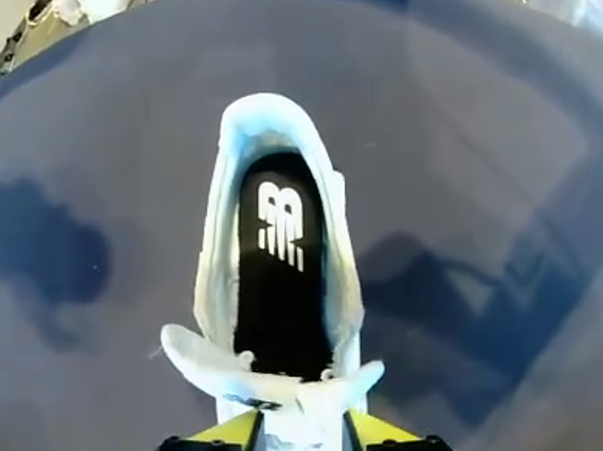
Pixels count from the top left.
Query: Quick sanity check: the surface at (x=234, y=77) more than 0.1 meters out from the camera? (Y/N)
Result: Y.
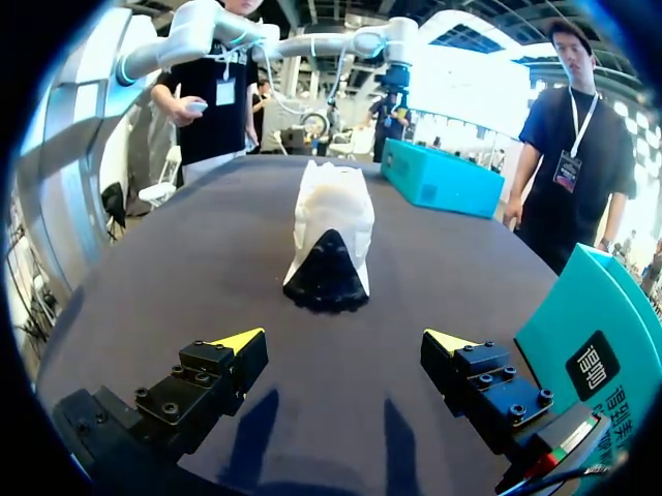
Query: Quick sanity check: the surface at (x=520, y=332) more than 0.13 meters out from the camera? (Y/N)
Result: Y.
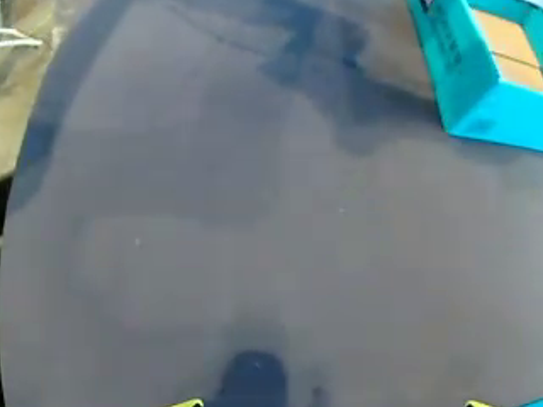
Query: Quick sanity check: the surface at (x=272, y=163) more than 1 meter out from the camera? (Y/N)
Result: N.
